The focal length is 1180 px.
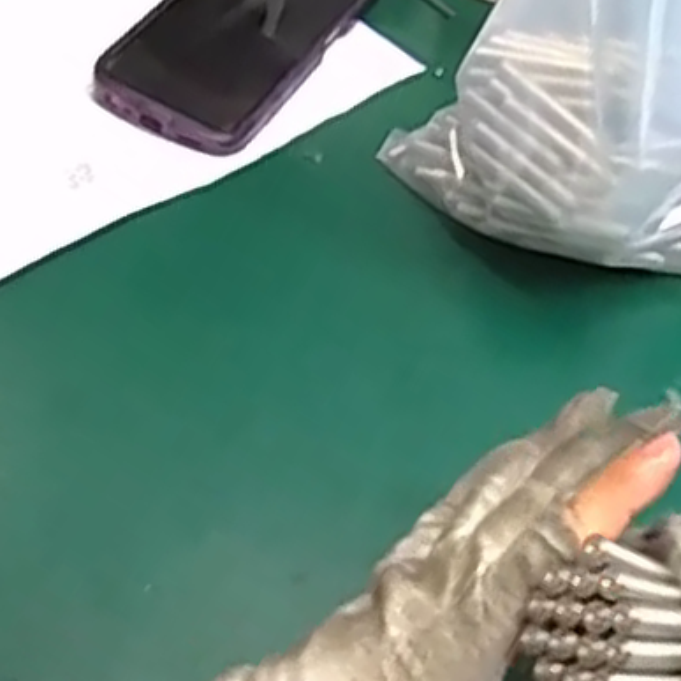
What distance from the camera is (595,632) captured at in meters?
0.28

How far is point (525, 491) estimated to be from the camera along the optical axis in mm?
327

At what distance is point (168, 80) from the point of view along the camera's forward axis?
0.56m

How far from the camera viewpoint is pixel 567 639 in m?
0.28

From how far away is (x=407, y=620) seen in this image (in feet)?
1.01

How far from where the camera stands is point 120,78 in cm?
55.3

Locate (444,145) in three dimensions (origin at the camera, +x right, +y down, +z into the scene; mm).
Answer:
(46, -86, 514)

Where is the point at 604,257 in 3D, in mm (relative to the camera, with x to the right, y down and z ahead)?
(108, -34, 474)

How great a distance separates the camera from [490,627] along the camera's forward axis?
298mm

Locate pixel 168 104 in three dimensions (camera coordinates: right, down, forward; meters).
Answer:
(-0.079, -0.109, 0.549)

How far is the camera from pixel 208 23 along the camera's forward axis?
1.871 ft

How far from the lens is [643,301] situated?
1.650 feet
